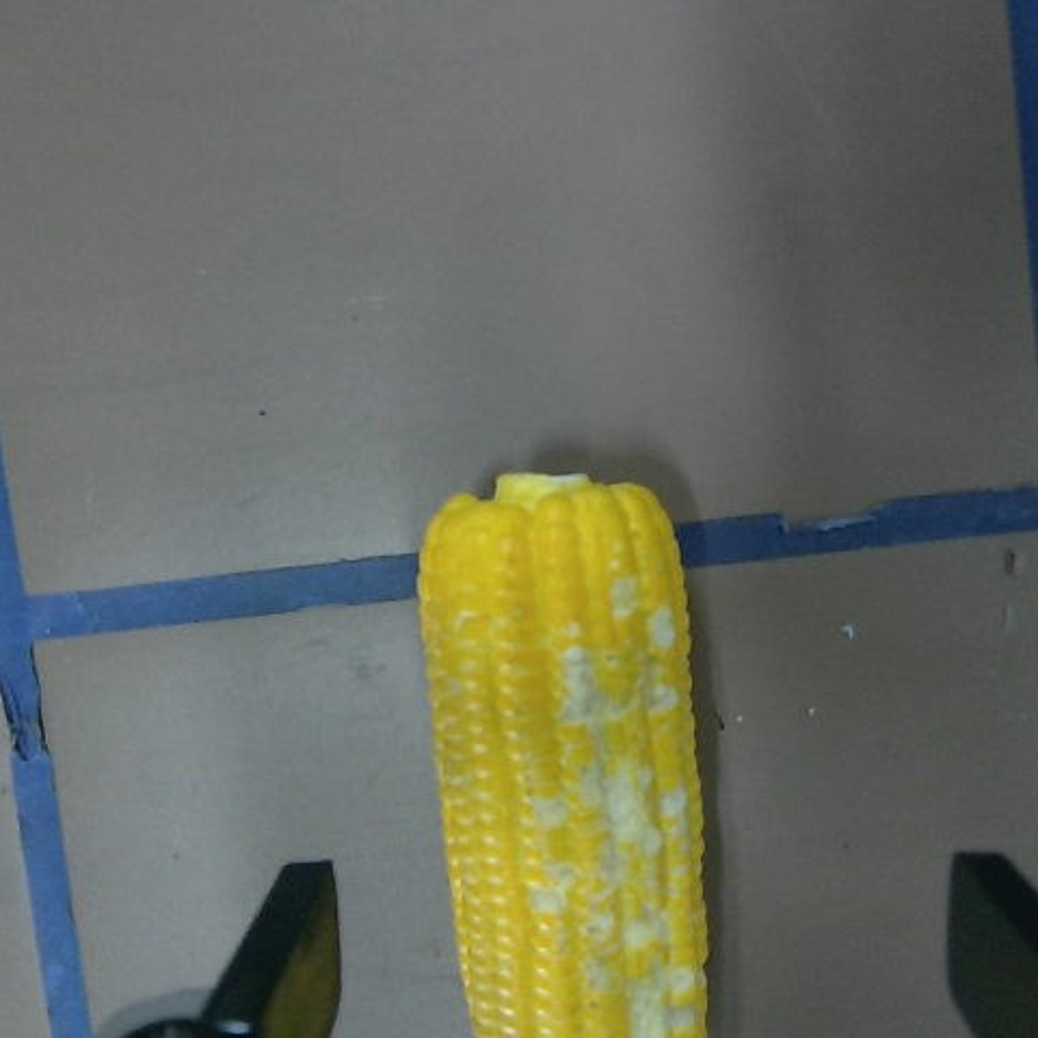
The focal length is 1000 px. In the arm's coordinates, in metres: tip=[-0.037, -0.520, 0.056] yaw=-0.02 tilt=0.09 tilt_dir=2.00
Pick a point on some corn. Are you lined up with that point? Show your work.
Corn: at (548, 584)
Spot straight below the gripper: (632, 844)
Gap right in the image ≈ -0.014 m
Gap up in the image ≈ 0.047 m
Image right, in the arm's axes = (cos(yaw), sin(yaw)) = (cos(-0.02), sin(-0.02)) = (1.000, -0.020)
Image up, in the arm's axes = (-sin(yaw), cos(yaw)) = (0.020, 1.000)
Move = gap right · image right + gap up · image up = -0.014 · (1.000, -0.020) + 0.047 · (0.020, 1.000) = (-0.013, 0.047) m
Goal = tip + move = (-0.037, -0.520) + (-0.013, 0.047) = (-0.050, -0.473) m
Distance to move = √((-0.013)² + 0.047²) = 0.049 m
Lined up (within 0.02 m)? 0.049 ≥ 0.02, so no
